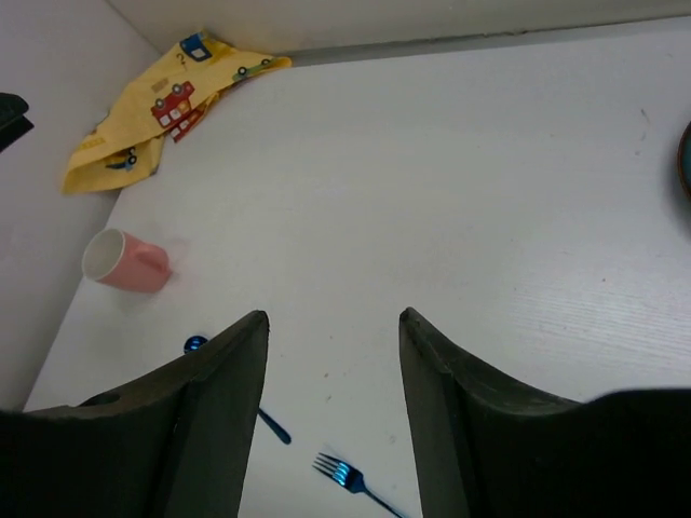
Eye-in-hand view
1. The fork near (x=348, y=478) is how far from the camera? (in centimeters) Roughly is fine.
It's 46 centimeters away.
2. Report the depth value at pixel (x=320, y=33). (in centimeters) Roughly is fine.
71 centimeters or so.
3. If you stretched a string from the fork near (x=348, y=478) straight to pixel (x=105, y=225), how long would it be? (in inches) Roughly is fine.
~26 inches
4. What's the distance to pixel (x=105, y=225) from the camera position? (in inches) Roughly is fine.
Estimated at 32 inches.
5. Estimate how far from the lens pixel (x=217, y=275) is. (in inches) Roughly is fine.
25 inches.
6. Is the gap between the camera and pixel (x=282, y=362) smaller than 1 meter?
Yes
